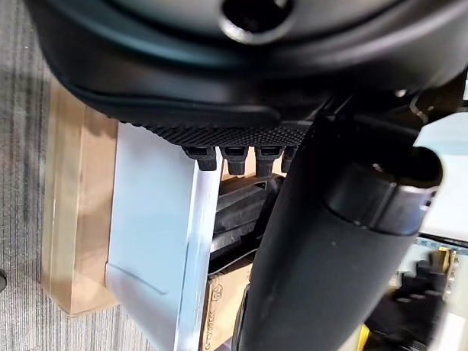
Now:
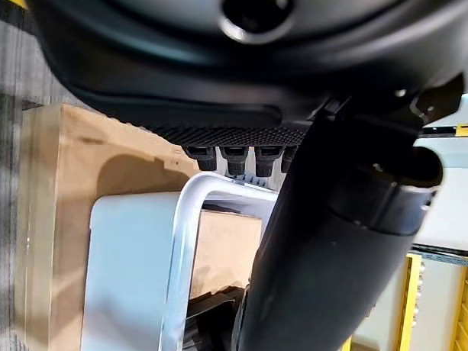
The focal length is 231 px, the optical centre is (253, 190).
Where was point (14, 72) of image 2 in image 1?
hidden
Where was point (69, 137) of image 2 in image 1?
hidden
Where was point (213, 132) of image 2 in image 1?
on the gripper
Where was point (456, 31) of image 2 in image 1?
on the gripper
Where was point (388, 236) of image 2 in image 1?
on the gripper
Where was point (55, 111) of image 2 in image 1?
hidden
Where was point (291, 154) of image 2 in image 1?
on the gripper
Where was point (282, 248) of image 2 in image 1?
on the gripper
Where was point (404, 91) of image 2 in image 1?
on the gripper
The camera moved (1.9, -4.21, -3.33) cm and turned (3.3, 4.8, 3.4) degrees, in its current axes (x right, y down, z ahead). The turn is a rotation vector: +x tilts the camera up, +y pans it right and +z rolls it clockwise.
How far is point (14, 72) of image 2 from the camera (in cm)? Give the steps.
In image 1: hidden, so can't triangulate
Estimated depth ≈ 45.2 cm
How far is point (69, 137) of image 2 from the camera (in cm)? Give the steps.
In image 1: hidden, so can't triangulate
Estimated depth ≈ 41.8 cm
